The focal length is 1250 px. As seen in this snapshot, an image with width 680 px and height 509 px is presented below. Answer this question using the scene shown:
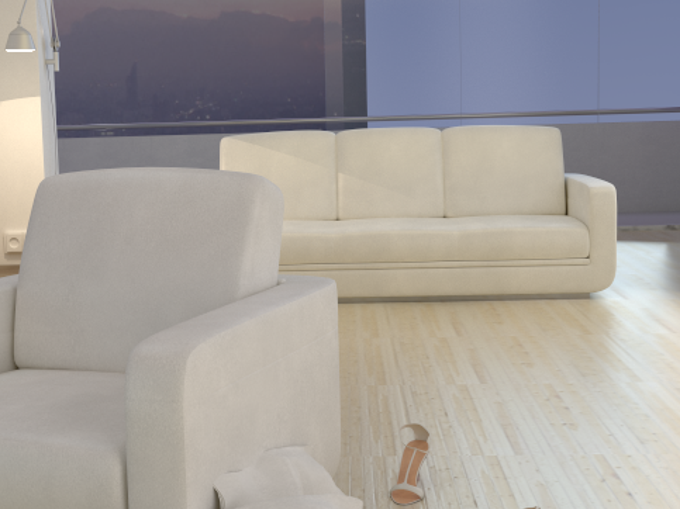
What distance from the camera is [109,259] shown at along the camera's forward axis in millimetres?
2945

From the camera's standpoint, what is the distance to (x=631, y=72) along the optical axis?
9271 mm

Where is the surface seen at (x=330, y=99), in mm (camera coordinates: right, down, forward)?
(-77, -1157, 9303)

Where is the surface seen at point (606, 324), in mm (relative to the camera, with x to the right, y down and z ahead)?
(1166, 307, 5590)

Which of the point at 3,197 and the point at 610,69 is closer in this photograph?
the point at 3,197

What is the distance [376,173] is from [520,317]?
137cm

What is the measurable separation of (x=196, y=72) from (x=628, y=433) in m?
11.7

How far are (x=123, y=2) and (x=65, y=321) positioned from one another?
11.7 metres

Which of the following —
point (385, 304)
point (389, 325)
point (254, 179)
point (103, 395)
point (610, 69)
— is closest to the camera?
point (103, 395)

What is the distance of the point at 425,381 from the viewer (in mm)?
4510

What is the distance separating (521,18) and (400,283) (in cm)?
365

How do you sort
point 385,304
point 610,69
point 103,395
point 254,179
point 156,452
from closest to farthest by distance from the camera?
1. point 156,452
2. point 103,395
3. point 254,179
4. point 385,304
5. point 610,69

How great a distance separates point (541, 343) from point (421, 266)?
47.3 inches

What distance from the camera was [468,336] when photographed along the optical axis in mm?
5352

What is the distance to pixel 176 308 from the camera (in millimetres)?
2864

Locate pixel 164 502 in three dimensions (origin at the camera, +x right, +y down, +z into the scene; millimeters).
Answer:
(-324, 458, 2282)

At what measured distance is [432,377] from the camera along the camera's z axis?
4575mm

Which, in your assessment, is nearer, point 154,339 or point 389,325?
point 154,339

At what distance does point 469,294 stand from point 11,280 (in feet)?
11.4

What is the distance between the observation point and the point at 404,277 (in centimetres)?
626

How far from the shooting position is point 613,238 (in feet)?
20.5

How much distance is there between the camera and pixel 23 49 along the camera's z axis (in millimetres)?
6162

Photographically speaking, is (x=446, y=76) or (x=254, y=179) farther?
(x=446, y=76)
